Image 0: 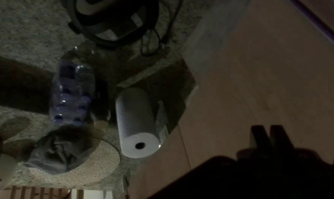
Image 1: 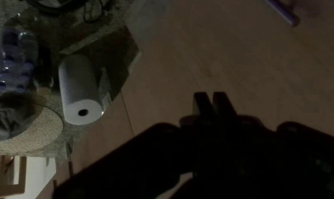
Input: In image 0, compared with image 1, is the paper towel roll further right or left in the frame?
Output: right
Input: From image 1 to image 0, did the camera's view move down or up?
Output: up
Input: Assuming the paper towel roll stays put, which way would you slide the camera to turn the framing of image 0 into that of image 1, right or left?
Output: right
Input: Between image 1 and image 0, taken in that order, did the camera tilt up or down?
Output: up
